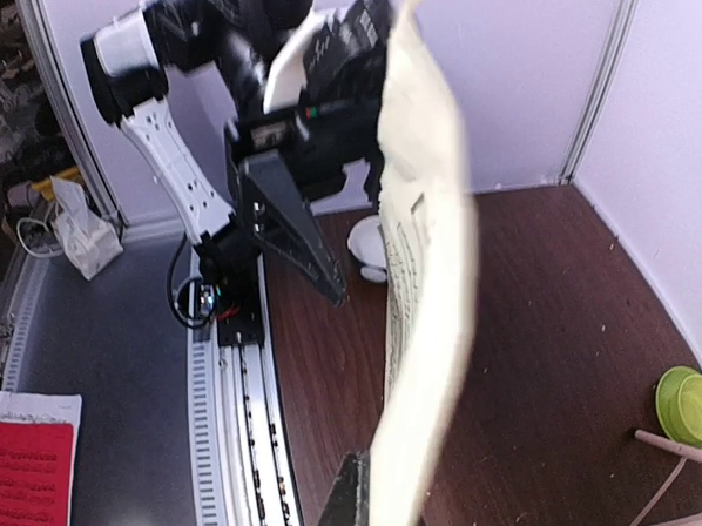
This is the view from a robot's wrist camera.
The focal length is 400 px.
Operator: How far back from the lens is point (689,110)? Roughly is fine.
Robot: about 19 inches
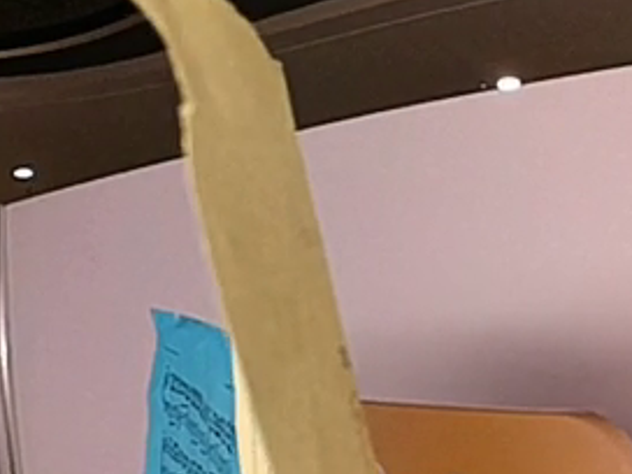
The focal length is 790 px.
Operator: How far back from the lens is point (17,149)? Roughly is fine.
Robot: about 130 inches
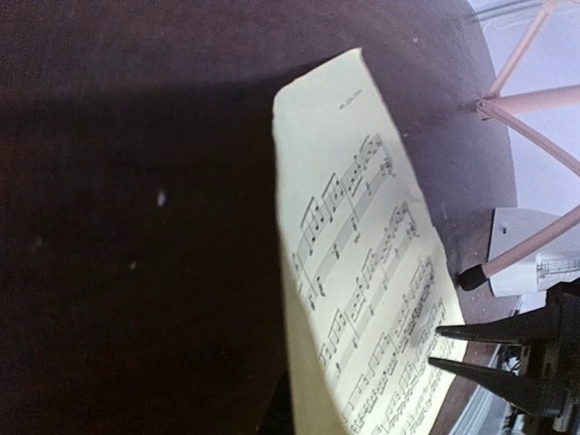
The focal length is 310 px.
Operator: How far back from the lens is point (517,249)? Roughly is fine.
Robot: about 8 inches
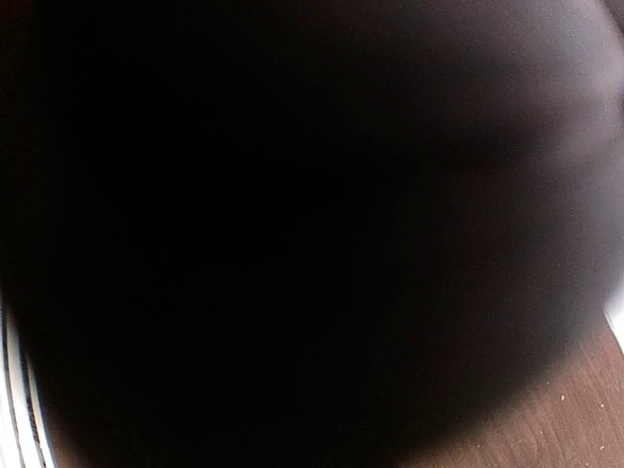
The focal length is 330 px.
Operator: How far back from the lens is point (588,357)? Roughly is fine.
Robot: about 13 inches
